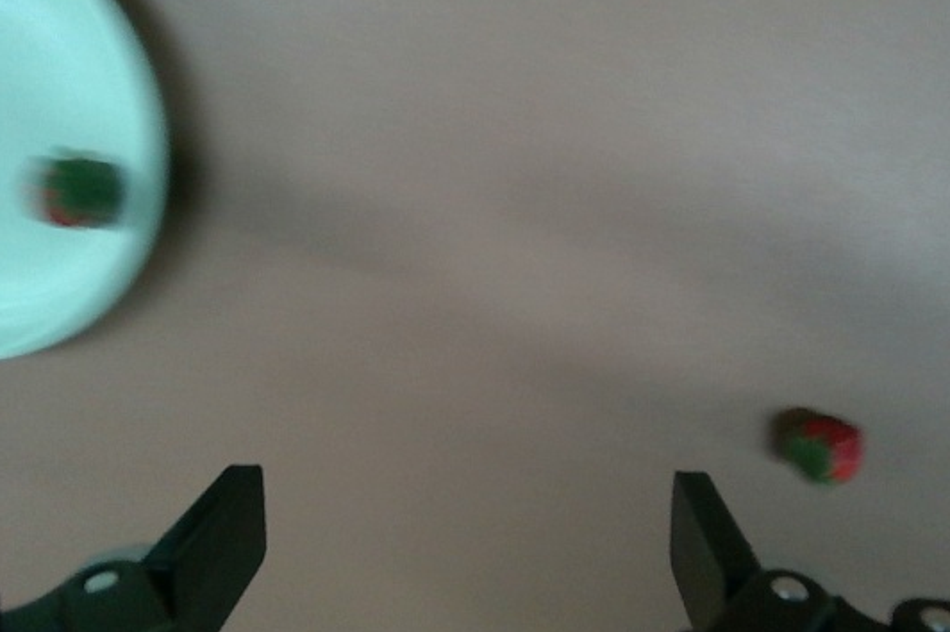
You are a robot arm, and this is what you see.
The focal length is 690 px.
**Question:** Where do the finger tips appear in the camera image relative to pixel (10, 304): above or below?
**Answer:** below

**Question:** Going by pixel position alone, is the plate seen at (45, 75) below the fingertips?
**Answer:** nope

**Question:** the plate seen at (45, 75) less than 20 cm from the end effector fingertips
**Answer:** nope

